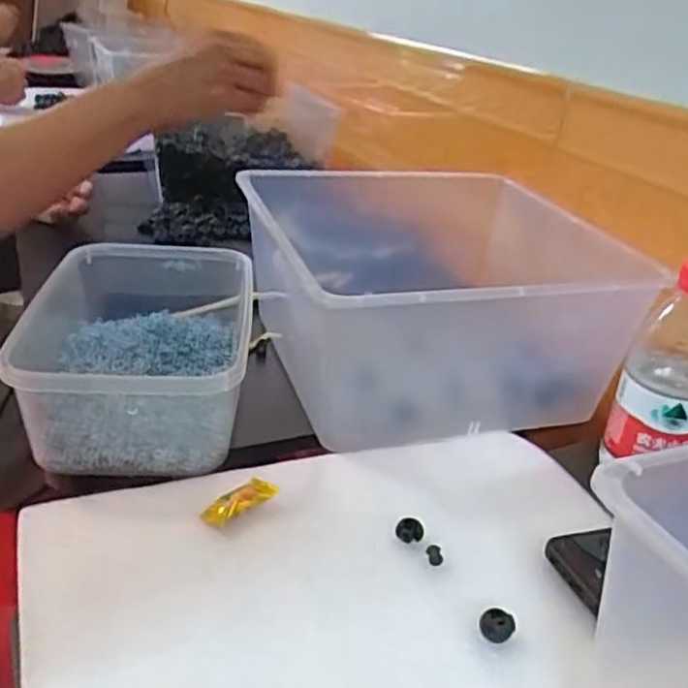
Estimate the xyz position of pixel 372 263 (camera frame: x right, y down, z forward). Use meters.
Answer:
(0.036, -0.102, 0.884)

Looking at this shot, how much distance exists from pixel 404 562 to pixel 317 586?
58 millimetres

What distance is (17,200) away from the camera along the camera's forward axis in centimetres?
58.9

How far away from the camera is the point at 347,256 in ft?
2.935

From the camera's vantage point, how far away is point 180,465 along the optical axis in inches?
19.47

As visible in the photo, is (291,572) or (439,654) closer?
(439,654)

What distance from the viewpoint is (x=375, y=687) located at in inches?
14.23

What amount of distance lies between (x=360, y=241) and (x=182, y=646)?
0.592m

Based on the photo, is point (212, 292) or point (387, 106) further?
point (387, 106)

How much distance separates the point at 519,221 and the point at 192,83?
35.9cm

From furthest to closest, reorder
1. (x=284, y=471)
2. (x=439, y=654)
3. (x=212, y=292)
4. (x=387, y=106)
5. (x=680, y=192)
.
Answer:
(x=387, y=106), (x=212, y=292), (x=680, y=192), (x=284, y=471), (x=439, y=654)

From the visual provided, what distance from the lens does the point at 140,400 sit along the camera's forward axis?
519 mm

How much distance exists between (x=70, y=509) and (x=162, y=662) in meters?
0.139

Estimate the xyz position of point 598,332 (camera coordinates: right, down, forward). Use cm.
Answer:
(21.1, -0.9, 58.4)

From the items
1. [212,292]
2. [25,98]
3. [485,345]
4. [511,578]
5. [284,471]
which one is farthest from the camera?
[25,98]

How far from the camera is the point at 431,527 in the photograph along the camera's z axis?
0.463 metres

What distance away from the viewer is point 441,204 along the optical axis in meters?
0.786

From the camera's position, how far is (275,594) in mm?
408

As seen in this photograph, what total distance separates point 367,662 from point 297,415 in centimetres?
27.6

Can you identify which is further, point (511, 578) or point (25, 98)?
point (25, 98)

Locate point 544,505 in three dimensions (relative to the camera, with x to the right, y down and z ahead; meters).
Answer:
(0.136, 0.110, 0.480)

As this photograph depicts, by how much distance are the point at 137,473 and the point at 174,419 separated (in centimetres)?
4.9

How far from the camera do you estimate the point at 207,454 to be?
1.642 feet
